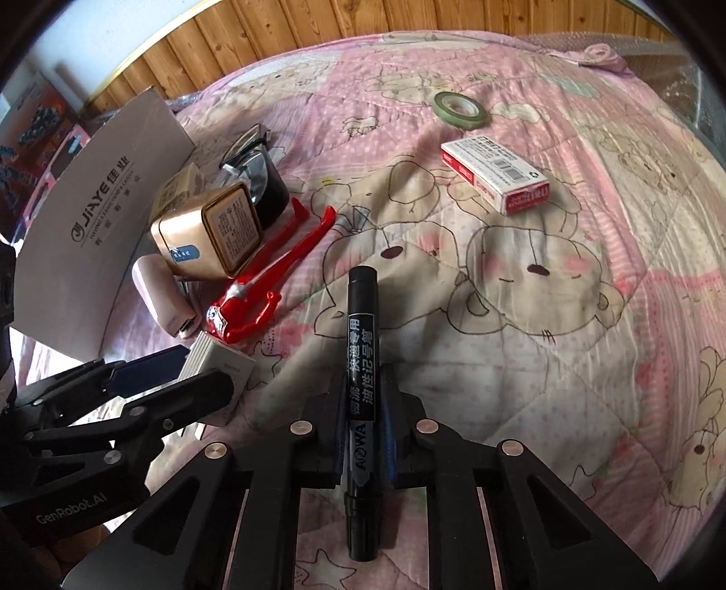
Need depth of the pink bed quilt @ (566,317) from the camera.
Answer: Approximately 113 mm.
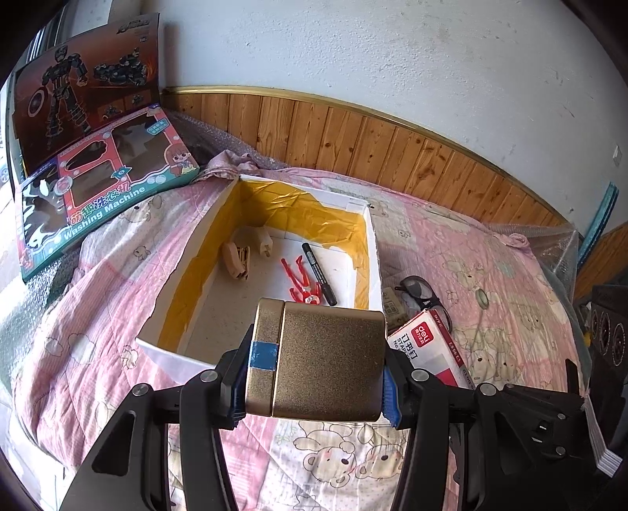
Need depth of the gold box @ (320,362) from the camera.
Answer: Approximately 83 mm.
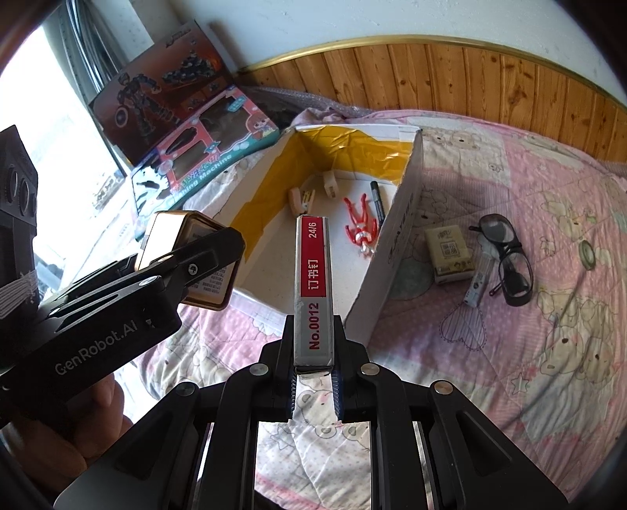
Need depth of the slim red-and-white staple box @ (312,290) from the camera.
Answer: Approximately 94 mm.
